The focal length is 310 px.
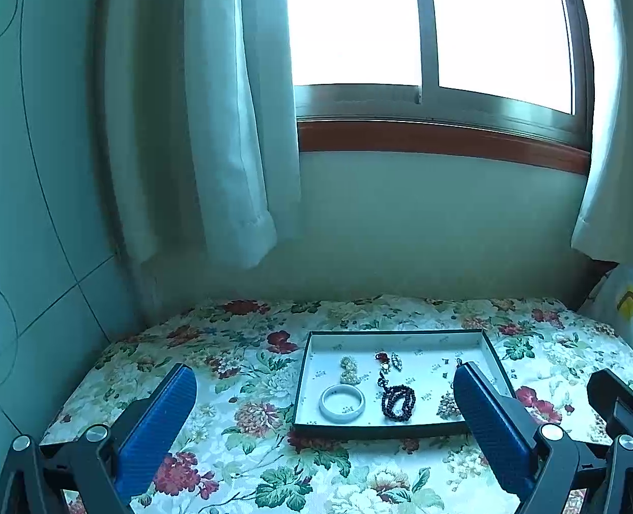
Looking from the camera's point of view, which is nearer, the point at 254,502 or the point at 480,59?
the point at 254,502

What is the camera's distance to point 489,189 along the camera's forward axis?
0.674 meters

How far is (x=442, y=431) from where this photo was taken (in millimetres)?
352

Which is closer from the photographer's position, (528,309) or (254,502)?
(254,502)

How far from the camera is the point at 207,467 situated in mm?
330

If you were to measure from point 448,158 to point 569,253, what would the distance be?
1.624 ft

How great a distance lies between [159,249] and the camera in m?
0.666

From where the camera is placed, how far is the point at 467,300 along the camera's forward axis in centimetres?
71.0

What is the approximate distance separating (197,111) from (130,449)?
0.516 metres

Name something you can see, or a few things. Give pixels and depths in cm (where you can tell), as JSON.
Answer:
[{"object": "bed", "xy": [326, 501], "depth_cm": 28.9}, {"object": "dark-rimmed white tray", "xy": [428, 334], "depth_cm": 53.4}, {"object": "pale jade bangle", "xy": [342, 401]}, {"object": "dark bead bracelet", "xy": [398, 401]}]

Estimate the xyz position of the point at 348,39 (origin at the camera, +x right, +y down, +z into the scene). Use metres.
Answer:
(0.080, -0.582, 0.686)

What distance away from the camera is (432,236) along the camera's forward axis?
729 mm

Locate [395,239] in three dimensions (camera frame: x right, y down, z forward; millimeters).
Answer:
(188, -44, 738)

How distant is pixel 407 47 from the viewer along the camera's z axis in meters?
0.676

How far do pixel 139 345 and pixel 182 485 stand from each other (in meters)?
0.362

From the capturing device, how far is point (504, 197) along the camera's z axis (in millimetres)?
677

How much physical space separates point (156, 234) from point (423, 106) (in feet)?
2.366

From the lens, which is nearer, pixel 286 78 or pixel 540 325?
pixel 286 78
